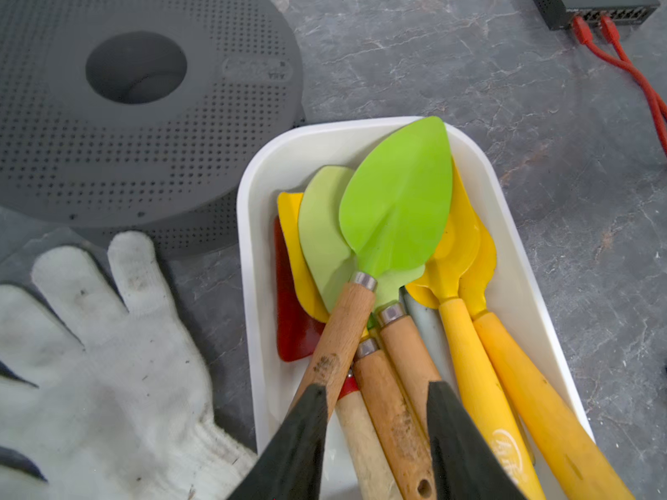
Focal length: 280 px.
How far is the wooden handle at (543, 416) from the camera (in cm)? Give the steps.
Physical size ~ 2.3 cm
Opposite edges: (527, 428), (564, 402)
Apparent size = sqrt((564 - 527)**2 + (428 - 402)**2) = 45 px
Distance = focal length * physical size / apparent size = 280 * 2.3 / 45 = 14.3 cm
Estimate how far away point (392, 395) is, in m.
0.162
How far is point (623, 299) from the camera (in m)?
0.252
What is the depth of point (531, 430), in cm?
14.9
